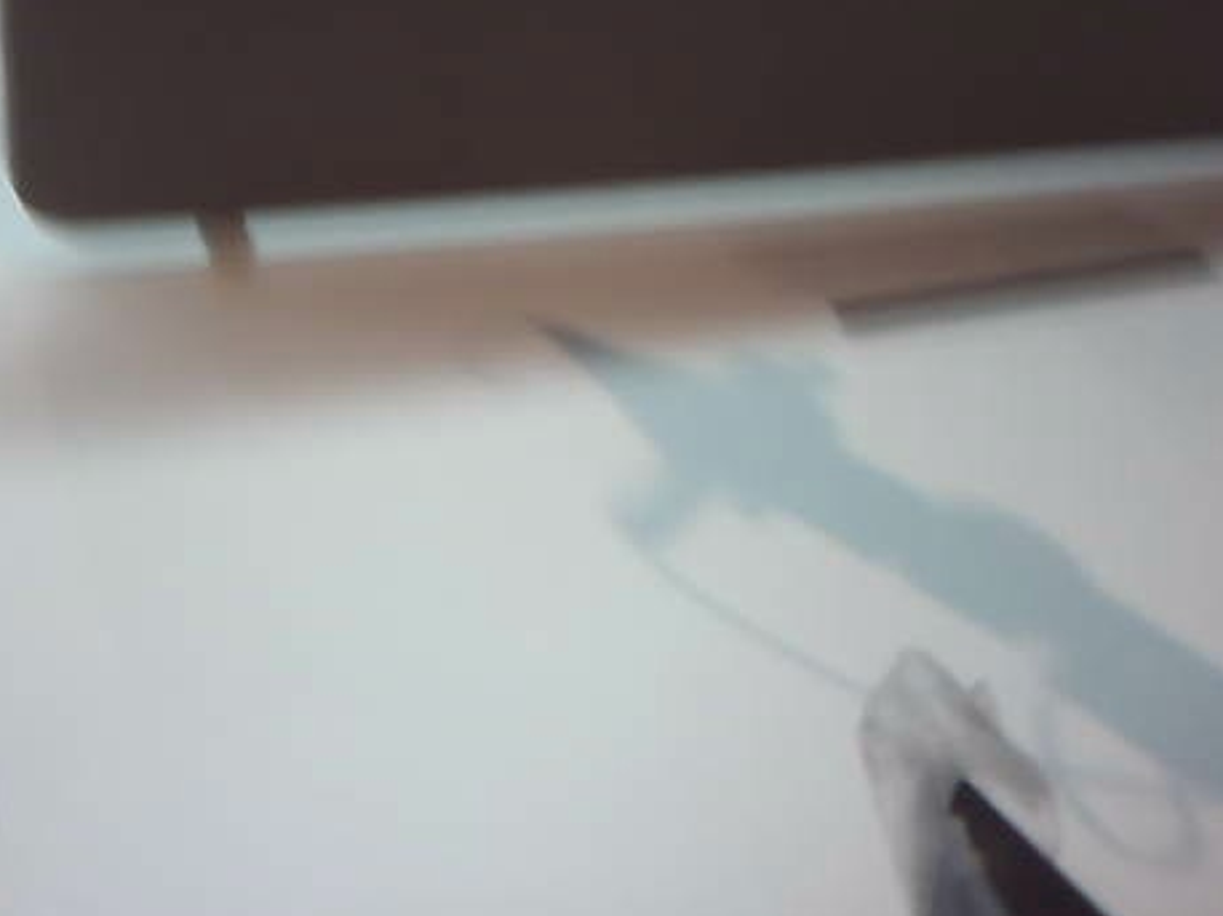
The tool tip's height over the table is ten inches.
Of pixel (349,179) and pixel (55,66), pixel (55,66) is higher.
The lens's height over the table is thirteen inches.
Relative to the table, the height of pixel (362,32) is five inches.
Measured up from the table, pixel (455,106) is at three inches.
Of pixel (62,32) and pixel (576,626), pixel (576,626) is lower.
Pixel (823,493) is zero inches above the table.
